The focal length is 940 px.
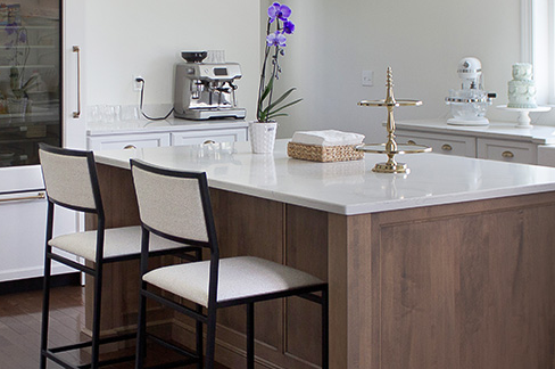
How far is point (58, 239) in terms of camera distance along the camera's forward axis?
141 inches

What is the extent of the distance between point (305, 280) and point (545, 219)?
0.83m

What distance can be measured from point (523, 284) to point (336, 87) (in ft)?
12.3

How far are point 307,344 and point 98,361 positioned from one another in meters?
0.76

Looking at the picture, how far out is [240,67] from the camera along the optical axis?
231 inches

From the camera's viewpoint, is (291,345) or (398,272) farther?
(291,345)

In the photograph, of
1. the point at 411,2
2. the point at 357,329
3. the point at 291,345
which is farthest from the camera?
the point at 411,2

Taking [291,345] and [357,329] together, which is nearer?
[357,329]

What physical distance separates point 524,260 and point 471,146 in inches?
84.0

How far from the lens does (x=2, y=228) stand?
4919 millimetres

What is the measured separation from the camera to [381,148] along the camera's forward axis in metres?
3.30

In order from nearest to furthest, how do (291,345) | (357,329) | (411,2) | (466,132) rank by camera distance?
(357,329) → (291,345) → (466,132) → (411,2)

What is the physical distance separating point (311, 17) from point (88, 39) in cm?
195

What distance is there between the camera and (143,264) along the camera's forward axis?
10.3 ft

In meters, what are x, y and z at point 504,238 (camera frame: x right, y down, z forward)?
(0.70, 0.17, 3.00)

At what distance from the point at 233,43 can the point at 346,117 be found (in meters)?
1.06

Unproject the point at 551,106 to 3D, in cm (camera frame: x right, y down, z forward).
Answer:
(154, -44, 546)

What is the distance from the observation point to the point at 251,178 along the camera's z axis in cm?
304

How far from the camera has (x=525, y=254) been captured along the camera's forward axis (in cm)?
306

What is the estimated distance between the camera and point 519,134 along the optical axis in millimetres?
4865

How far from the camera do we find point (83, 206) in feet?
11.0

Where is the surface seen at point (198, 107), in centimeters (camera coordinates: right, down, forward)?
(-47, -46, 560)
